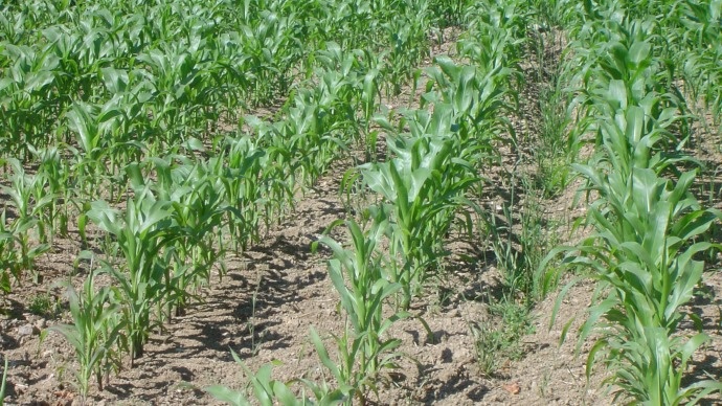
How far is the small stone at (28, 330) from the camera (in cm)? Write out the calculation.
Edges: (17, 333), (38, 328)
Real size: about 8.7 cm
Size in the image = sqrt((38 - 17)^2 + (333 - 328)^2) = 22 px
Focal length: about 1020 px
Depth = focal length * real size / size in the image = 1020 * 8.7 / 22 = 403.4 cm
